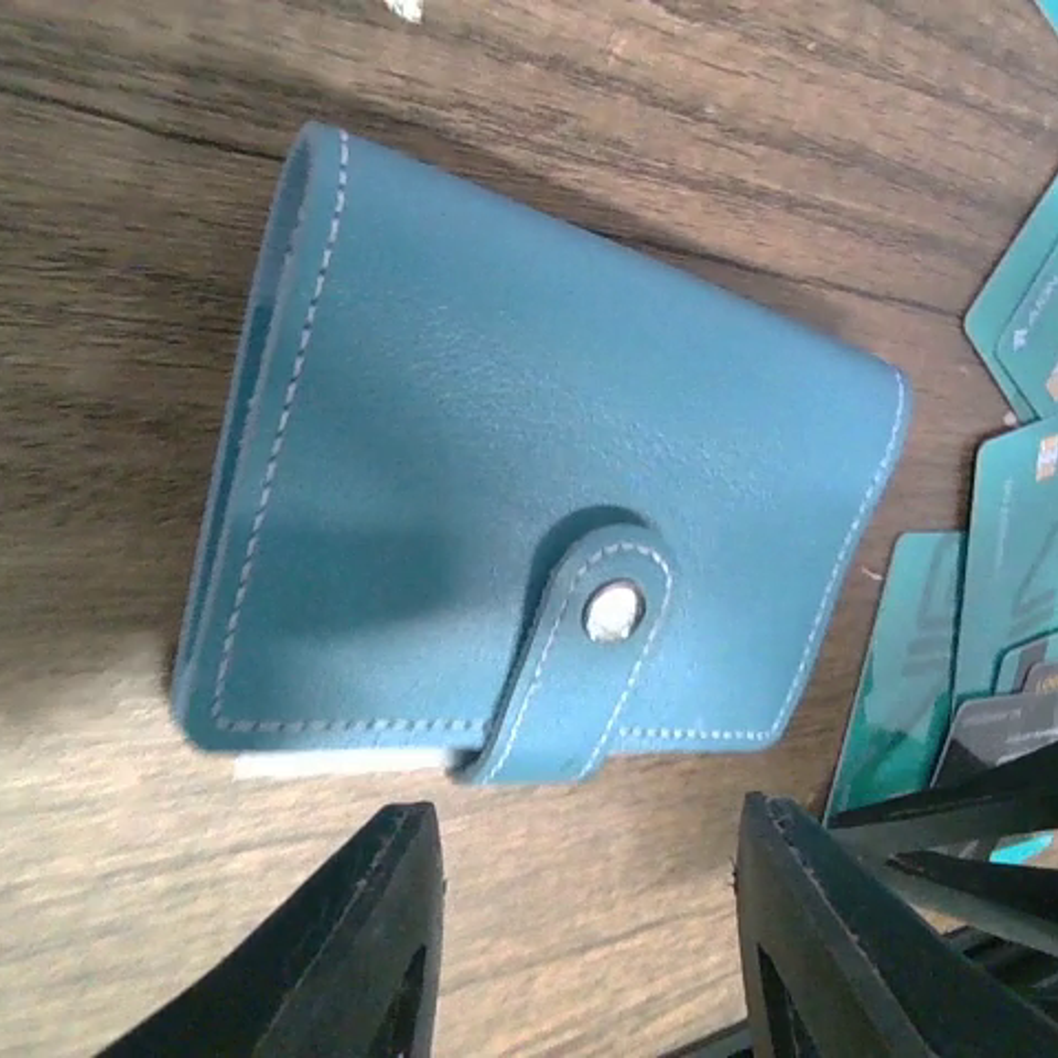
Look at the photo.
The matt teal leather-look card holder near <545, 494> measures 7.1 centimeters across.
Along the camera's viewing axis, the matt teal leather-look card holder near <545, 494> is 11.4 centimeters out.
